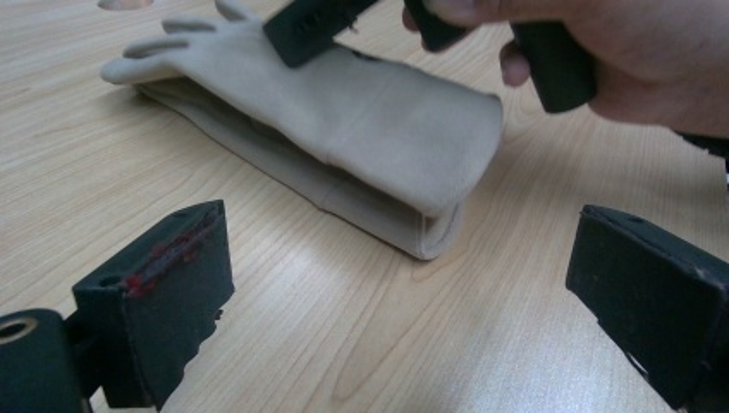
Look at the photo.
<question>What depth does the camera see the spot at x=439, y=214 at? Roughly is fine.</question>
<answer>15 cm</answer>
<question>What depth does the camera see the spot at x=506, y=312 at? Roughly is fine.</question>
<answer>15 cm</answer>
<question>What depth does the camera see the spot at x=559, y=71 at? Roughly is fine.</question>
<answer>16 cm</answer>
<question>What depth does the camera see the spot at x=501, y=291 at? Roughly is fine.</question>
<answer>16 cm</answer>
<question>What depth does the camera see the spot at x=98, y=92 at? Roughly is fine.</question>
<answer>25 cm</answer>
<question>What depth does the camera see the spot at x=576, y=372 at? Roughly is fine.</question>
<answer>14 cm</answer>
